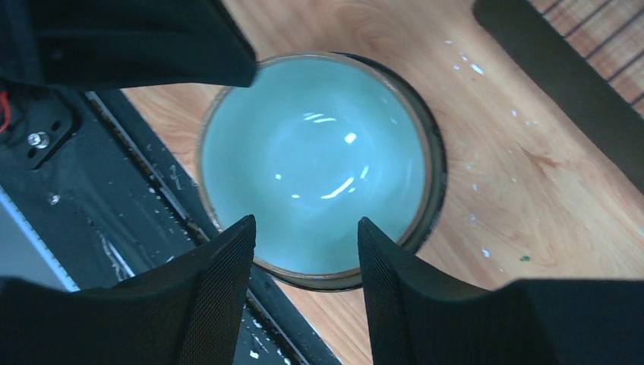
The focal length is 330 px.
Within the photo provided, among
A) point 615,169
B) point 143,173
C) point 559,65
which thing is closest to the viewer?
point 559,65

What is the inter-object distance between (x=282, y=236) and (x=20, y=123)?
268 millimetres

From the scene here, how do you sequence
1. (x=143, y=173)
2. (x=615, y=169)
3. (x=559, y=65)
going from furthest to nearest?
(x=143, y=173)
(x=615, y=169)
(x=559, y=65)

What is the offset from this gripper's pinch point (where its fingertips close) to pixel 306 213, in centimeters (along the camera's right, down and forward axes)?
(-0.2, 0.1, 5.4)

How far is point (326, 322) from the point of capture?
0.25m

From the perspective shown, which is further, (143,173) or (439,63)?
(143,173)

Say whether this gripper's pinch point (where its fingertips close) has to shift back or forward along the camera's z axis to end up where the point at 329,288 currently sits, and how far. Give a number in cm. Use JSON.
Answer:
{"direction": "forward", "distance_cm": 3.1}

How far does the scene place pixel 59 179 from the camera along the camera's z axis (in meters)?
0.28

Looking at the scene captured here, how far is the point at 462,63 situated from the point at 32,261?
402 millimetres

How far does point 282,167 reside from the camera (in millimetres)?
201

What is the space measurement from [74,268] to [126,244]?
0.06 m

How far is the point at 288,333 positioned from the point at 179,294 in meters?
0.22

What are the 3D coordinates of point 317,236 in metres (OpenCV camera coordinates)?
(-0.001, 0.033, 0.195)

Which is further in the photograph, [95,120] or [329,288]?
[95,120]

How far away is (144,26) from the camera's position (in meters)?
0.11

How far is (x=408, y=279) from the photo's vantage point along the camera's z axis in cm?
7.8

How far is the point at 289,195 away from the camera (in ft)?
0.67

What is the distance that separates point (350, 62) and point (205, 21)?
6.5cm

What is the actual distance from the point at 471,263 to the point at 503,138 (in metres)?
0.09

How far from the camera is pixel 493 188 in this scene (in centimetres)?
22.2

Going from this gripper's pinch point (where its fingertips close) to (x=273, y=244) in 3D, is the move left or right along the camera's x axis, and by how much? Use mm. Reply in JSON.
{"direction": "left", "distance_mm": 20}

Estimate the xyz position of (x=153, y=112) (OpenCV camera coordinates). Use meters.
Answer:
(-0.136, -0.055, 0.266)

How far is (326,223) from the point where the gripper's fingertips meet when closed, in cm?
5.1

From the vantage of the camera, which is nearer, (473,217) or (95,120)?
(473,217)

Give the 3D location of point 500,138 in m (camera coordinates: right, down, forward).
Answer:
(0.122, -0.029, 0.218)

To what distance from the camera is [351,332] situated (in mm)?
249

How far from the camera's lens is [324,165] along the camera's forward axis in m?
0.20
